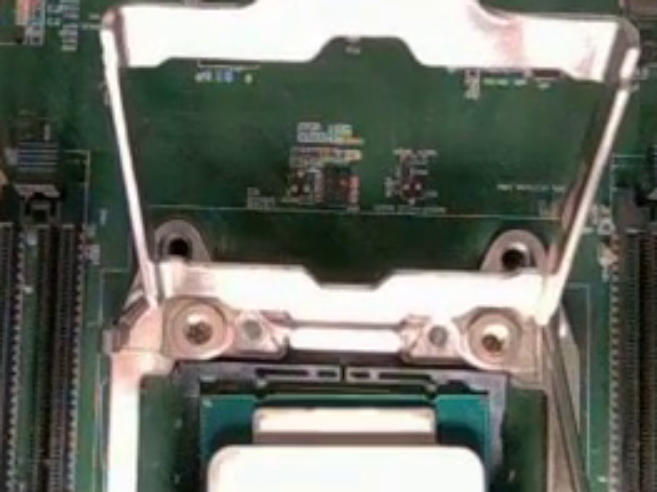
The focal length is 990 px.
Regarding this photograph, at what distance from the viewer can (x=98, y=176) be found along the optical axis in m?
0.164

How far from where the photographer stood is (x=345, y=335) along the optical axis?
0.524ft

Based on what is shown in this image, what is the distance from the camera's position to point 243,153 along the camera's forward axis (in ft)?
0.538

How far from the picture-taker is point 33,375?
0.163 m

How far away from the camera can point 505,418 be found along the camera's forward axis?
0.165 m

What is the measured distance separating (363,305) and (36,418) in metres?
0.056

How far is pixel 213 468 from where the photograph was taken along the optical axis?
0.508ft

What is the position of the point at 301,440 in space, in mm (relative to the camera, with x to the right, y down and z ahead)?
(-4, 30, 157)

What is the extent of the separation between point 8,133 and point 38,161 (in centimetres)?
1.1

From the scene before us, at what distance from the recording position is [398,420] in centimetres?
15.8

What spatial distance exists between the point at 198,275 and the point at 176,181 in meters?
0.019

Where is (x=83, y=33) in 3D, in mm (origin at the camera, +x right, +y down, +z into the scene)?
(-42, -36, 163)

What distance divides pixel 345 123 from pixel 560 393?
55 mm

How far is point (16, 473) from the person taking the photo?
6.44 inches

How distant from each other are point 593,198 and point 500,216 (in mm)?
16

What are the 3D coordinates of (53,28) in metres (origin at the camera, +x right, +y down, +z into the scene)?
(-0.047, -0.037, 0.163)

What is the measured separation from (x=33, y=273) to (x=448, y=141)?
7.2 cm

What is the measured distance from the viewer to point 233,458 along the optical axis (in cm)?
15.4
